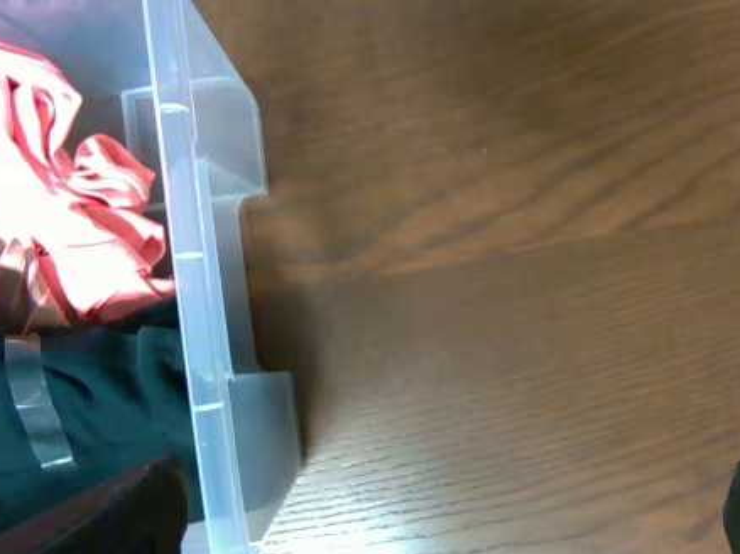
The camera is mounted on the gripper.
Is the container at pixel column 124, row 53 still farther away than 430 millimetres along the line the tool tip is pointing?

no

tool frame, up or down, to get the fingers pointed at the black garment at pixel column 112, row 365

In the gripper's frame, pointing straight at the black garment at pixel column 112, row 365 requires the gripper to move down.

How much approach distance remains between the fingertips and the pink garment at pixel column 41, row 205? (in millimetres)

177 millimetres or so.

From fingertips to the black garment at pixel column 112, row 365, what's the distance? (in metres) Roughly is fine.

About 0.20 metres from the black garment at pixel column 112, row 365.

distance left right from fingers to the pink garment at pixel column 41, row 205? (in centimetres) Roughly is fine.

I'd say 20 centimetres left.

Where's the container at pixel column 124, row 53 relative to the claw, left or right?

Confirmed: left.

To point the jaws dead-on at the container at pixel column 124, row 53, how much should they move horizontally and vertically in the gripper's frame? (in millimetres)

The sideways and vertical offset from the gripper's axis to the container at pixel column 124, row 53 is 181 millimetres left and 72 millimetres up.

